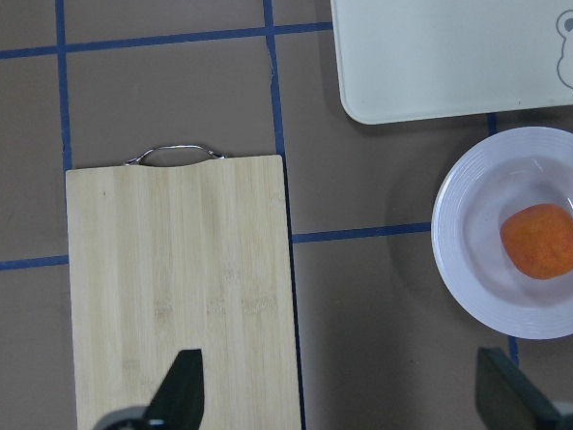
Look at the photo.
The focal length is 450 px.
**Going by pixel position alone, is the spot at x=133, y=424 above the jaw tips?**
no

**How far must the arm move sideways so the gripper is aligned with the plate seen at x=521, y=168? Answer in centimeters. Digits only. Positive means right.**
22.5

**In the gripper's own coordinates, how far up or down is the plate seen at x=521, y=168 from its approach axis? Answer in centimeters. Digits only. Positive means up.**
5.4

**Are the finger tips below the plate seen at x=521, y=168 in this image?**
yes

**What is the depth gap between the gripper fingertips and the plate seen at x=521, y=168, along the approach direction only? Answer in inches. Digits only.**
13.4

